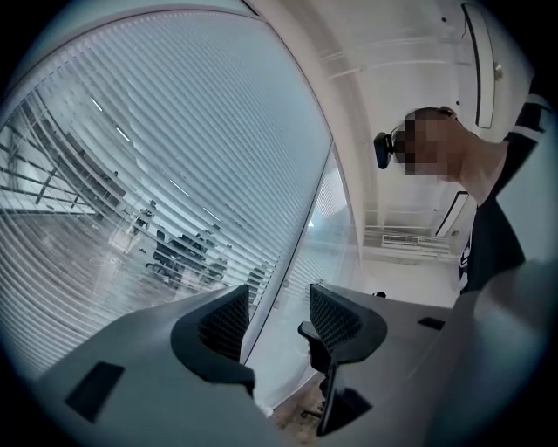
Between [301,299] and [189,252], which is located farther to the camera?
[301,299]

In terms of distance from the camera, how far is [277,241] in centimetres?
49.6

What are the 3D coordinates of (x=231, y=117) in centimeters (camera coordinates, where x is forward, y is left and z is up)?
(31.2, 13.6, 30.5)

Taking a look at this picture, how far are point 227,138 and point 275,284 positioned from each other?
51.8 centimetres

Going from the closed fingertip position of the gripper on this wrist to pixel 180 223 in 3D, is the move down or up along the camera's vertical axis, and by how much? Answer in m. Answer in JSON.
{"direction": "up", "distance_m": 0.052}

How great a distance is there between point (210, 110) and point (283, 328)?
2.907 ft

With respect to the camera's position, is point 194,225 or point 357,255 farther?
point 357,255

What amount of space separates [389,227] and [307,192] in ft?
10.746

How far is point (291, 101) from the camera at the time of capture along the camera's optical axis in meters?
0.514

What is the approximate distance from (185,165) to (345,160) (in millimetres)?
1469

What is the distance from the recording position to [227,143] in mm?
318

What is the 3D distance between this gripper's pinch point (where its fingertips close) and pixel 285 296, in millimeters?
500

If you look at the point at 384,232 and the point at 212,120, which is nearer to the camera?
the point at 212,120

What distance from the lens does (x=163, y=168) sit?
21.3cm

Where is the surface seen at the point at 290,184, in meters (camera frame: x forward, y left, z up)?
(0.539, -0.051, 0.158)

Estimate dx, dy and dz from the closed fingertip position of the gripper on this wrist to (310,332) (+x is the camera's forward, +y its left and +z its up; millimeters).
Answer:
(103, -56, -163)

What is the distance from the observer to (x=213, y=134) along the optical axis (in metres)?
0.283

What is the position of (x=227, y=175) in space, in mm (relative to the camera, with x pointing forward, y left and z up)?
(329, 137, 127)

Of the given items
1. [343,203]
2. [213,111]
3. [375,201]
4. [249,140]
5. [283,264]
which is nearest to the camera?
[213,111]

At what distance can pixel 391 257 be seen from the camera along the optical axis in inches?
112.23

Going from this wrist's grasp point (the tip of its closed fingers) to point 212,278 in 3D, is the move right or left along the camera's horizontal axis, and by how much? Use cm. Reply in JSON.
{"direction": "left", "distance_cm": 18.2}

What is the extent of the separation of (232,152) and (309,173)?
1.429ft

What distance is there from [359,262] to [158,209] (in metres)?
3.799

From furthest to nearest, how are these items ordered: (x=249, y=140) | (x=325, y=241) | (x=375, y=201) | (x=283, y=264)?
(x=375, y=201)
(x=325, y=241)
(x=283, y=264)
(x=249, y=140)

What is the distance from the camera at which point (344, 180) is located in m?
1.213

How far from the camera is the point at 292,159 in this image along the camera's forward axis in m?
0.540

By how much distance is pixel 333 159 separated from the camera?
0.952 meters
